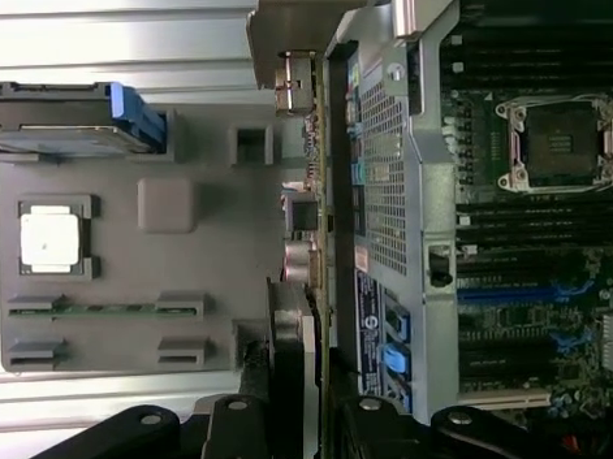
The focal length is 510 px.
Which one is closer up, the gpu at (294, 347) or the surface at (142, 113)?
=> the gpu at (294, 347)
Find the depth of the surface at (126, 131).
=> ~258 mm
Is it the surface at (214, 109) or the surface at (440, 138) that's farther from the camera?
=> the surface at (214, 109)
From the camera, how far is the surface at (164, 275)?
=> ~394 mm
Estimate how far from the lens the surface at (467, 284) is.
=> ~409 mm
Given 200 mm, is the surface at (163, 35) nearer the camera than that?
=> no
